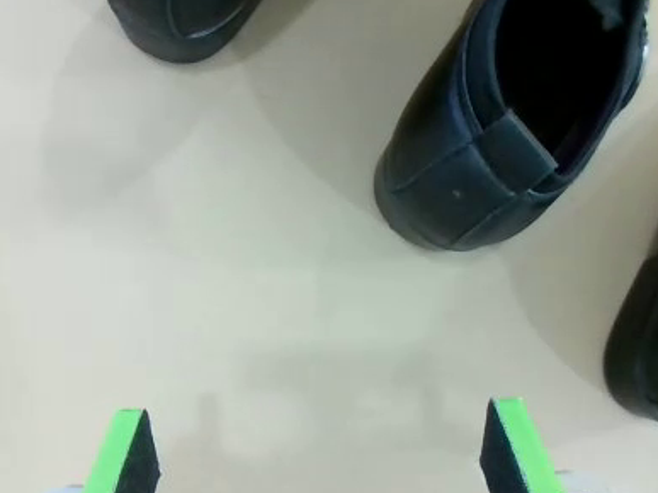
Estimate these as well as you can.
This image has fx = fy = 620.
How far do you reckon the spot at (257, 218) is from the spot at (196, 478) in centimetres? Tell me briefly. Estimated: 11.5 centimetres.
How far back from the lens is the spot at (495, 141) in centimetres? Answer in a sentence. The camera is 18.8 centimetres from the spot at (495, 141).
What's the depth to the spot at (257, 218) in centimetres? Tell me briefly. Close to 26.6 centimetres.
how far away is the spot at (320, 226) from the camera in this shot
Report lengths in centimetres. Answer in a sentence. Its depth is about 27.0 centimetres.
